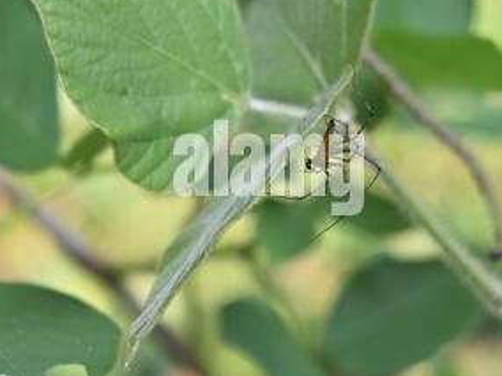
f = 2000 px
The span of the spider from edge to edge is 0.5 inches.
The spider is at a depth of 13.8 inches.
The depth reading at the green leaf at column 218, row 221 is 12.4 inches.
